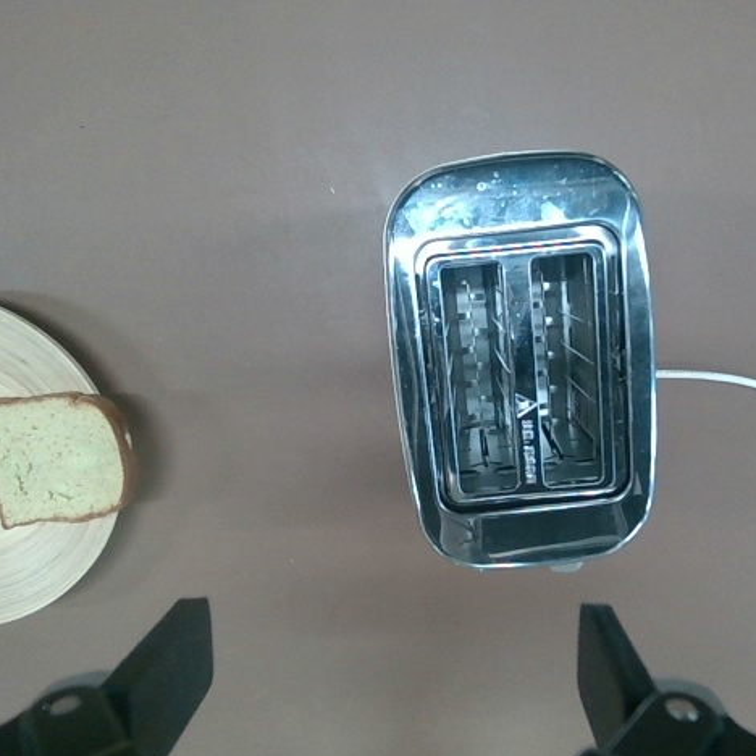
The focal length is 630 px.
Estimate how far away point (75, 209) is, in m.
0.533
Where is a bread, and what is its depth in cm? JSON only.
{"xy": [58, 459], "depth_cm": 54.5}
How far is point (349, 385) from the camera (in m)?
0.557
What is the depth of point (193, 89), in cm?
51.2
